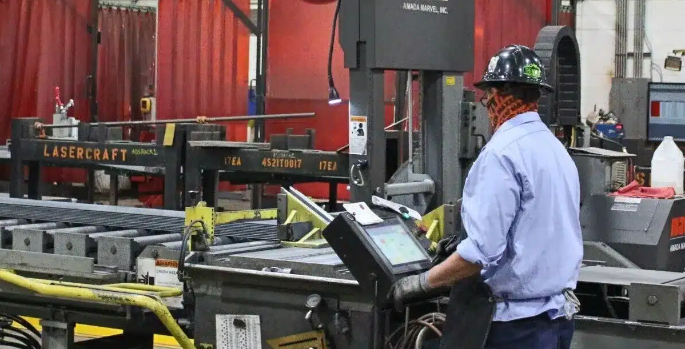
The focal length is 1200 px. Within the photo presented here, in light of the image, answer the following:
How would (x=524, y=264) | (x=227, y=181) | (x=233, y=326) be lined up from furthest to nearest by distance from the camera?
1. (x=227, y=181)
2. (x=233, y=326)
3. (x=524, y=264)

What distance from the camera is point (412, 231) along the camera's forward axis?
397 centimetres

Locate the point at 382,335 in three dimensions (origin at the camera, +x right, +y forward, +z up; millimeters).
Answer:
(121, 3708, -494)

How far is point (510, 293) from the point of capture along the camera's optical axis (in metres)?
3.22

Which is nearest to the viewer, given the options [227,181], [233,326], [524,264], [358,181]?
[524,264]

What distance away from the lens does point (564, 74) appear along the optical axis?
17.0 ft

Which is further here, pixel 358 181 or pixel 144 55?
pixel 144 55

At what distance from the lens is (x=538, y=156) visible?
3.23 metres

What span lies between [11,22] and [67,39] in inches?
28.4

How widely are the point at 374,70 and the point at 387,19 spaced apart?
0.69ft

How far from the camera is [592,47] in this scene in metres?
11.9

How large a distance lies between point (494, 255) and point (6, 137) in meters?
11.0

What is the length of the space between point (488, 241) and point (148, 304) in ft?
4.34

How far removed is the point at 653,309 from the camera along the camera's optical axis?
361 cm

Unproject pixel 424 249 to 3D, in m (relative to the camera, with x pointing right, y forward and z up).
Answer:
(0.26, 3.86, -0.24)

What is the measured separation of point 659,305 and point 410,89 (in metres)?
1.92

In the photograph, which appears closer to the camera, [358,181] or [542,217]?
[542,217]

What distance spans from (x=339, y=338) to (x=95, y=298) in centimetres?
89

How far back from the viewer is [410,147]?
522 cm

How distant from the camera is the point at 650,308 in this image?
3620 millimetres

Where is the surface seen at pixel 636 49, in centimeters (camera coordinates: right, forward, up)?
(283, 1169, 121)

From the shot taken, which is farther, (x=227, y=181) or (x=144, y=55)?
(x=144, y=55)

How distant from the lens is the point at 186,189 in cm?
901
